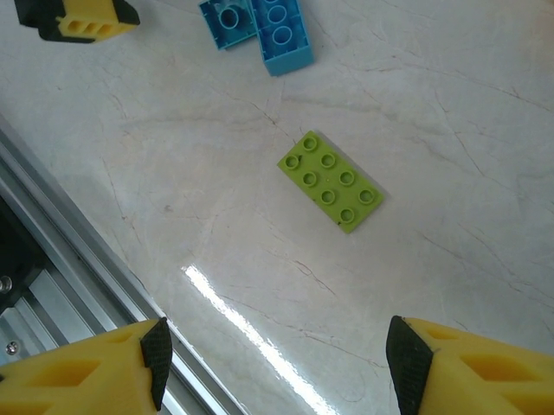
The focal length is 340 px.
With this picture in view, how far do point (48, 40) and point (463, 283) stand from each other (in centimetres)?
29.0

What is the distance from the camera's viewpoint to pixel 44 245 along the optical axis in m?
0.272

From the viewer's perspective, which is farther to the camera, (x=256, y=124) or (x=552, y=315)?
(x=256, y=124)

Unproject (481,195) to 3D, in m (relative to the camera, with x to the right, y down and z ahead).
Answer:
(0.122, -0.008, 0.197)

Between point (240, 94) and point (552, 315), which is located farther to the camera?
point (240, 94)

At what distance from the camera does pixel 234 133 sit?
0.793 feet

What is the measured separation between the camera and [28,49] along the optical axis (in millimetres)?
305

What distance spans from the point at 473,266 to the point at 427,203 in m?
0.044

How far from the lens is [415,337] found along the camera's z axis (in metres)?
0.076

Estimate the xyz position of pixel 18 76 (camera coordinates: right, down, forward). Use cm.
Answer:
(-22.9, -11.9, 30.3)

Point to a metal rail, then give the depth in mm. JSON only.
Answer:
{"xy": [61, 251], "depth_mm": 269}

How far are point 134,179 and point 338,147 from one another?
0.154m

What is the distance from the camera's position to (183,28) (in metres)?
0.265

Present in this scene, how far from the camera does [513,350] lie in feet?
0.228

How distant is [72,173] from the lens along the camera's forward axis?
27.4 cm

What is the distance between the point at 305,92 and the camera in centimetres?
23.2

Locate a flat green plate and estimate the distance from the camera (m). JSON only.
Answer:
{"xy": [330, 181], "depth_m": 0.211}

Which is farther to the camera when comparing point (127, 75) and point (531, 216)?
point (127, 75)

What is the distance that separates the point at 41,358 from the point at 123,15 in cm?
24.4
